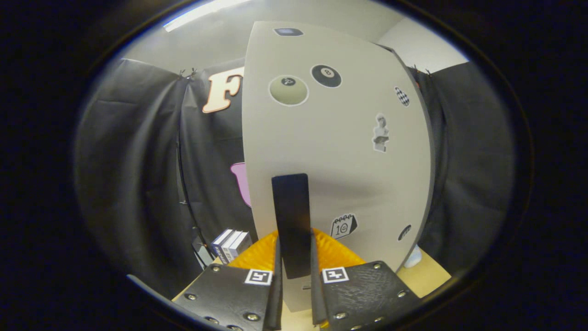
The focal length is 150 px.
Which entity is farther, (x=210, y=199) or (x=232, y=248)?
(x=210, y=199)

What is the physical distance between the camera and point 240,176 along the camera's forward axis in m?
0.699

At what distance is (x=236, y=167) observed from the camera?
694mm

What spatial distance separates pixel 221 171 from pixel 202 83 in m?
0.658

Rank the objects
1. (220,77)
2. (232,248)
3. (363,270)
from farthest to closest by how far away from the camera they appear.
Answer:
1. (220,77)
2. (232,248)
3. (363,270)

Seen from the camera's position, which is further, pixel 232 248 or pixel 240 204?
pixel 240 204

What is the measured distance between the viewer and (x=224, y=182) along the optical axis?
70.1 cm

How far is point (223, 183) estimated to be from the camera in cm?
70.1

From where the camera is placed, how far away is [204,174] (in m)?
0.688

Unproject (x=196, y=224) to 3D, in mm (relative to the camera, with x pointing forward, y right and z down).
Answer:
(681, -588, 351)

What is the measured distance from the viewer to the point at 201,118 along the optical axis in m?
0.661

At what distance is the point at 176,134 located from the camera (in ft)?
2.094

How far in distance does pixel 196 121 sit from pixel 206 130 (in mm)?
114

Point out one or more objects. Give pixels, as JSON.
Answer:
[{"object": "cabinet door", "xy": [340, 151]}]

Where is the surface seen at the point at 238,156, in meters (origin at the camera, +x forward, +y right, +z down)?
(0.687, -0.285, -0.085)

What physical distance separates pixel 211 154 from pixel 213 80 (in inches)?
20.39

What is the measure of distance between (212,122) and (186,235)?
76.6 centimetres

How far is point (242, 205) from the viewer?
71.4 centimetres
